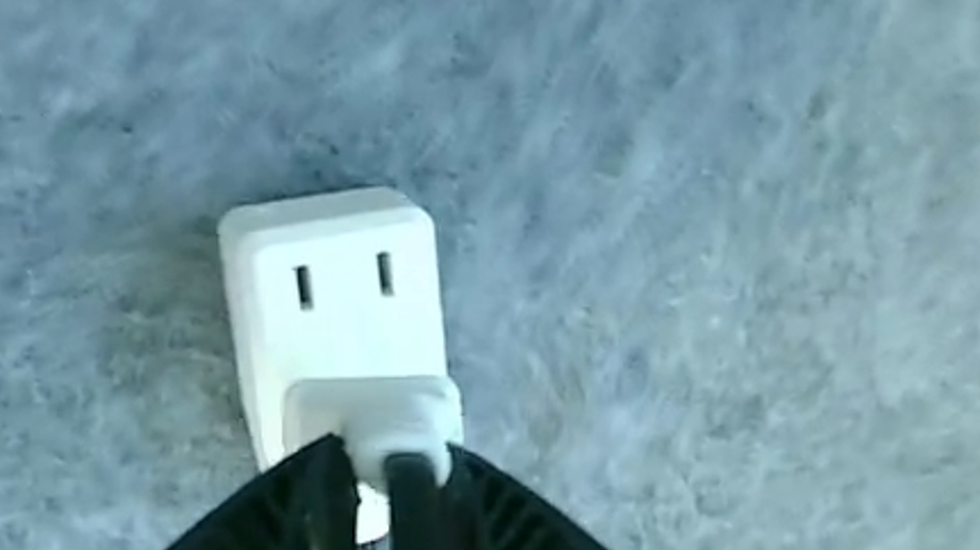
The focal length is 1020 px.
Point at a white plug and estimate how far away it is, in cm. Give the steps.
Pixel: (335, 303)
Edge pixels: (241, 383), (444, 353)
Size in pixels = √((444 − 241)² + (383 − 353)²) = 205 px
Actual size ≈ 3.1 cm
Depth = focal length × actual size / size in pixels = 1020 × 3.1 / 205 = 15.4 cm
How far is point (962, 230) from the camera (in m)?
0.206
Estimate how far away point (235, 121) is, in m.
0.155
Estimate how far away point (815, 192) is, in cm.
19.2
